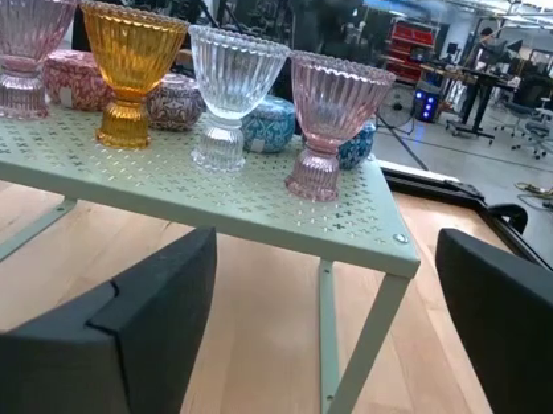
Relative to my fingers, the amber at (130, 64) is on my left.
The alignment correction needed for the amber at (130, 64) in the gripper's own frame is 112 millimetres to the left and 28 millimetres up.
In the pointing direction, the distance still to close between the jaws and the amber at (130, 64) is 180 millimetres.
